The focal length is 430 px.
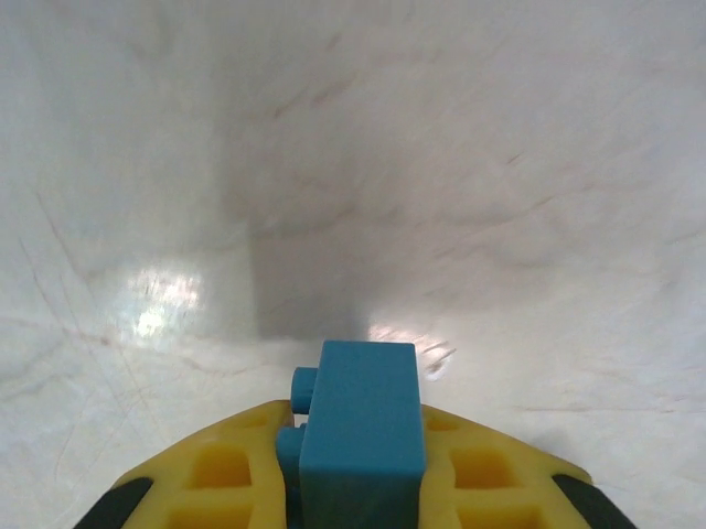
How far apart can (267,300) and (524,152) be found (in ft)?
0.24

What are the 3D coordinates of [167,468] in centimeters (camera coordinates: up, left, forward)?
(-3.1, 2.7, 6.5)

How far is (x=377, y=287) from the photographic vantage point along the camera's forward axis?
0.11 meters

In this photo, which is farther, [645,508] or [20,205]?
[645,508]

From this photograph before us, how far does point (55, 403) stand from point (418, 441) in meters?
0.10

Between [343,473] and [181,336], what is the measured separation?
6.3 cm

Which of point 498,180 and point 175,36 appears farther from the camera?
point 498,180

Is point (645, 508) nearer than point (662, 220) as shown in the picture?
No

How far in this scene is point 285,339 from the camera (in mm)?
115

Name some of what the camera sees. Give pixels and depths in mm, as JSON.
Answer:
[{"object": "worktop", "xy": [496, 165], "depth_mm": 105}]

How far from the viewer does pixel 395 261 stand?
4.36 inches

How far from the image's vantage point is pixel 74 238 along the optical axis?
0.319ft

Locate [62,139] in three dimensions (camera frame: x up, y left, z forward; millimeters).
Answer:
(26, 59, 90)

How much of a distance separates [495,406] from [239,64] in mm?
118

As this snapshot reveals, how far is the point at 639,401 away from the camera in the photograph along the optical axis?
14.2 centimetres

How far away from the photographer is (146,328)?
108 millimetres

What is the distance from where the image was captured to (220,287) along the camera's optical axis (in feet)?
0.35

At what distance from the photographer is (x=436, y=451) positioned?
0.230 ft
